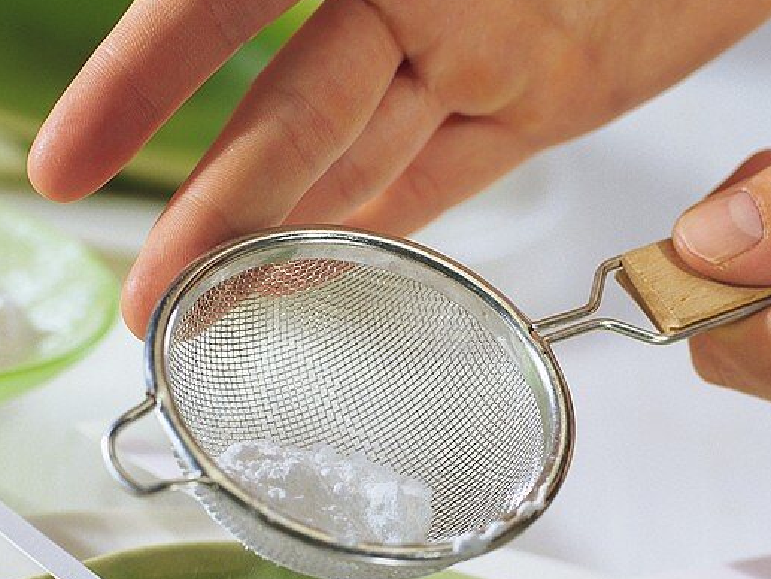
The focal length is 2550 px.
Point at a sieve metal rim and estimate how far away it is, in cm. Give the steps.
Location: (299, 529)
Edge pixels: (151, 318), (567, 469)
Apparent span = √((567 − 151)² + (469 − 318)²) = 443 px
Actual span ≈ 8.4 cm
Depth = focal length × actual span / apparent span = 2550 × 8.4 / 443 = 48.4 cm
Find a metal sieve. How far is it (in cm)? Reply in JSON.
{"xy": [386, 382], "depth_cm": 53.0}
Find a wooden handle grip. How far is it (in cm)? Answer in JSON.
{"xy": [688, 288], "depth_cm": 51.2}
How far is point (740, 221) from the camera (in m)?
0.504
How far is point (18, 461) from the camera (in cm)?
55.4
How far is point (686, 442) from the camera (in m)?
0.636
